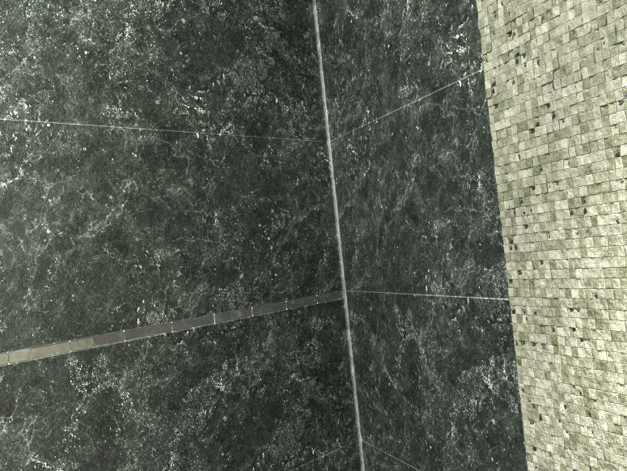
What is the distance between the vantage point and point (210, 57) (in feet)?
7.39

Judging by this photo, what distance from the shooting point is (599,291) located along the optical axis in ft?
4.37

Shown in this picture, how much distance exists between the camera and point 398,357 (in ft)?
7.30

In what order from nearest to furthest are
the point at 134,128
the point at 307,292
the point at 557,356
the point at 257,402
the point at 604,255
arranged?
the point at 604,255
the point at 557,356
the point at 134,128
the point at 257,402
the point at 307,292

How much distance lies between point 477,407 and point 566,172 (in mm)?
715

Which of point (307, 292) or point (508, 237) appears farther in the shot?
point (307, 292)

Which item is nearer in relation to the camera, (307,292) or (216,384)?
(216,384)

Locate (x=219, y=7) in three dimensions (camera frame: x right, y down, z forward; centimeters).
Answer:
(-29, -72, 230)

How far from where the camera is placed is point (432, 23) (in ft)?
6.04

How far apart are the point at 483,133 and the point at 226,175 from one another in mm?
899

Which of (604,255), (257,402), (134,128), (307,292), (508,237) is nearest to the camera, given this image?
(604,255)

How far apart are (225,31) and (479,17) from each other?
3.14ft

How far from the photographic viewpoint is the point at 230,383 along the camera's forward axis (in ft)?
7.21

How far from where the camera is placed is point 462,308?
6.00 feet

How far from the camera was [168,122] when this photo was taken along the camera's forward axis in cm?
212

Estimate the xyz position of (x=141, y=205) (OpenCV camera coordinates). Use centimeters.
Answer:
(-47, -8, 204)

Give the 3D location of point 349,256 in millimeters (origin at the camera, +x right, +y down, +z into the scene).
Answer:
(132, 74, 2529)

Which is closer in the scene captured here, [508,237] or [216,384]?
[508,237]

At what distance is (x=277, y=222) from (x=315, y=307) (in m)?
0.33

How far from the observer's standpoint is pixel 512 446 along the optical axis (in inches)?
65.6

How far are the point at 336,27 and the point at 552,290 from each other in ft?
4.46

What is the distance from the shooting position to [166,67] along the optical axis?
2.13 meters

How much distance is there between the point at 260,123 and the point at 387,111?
1.53 feet
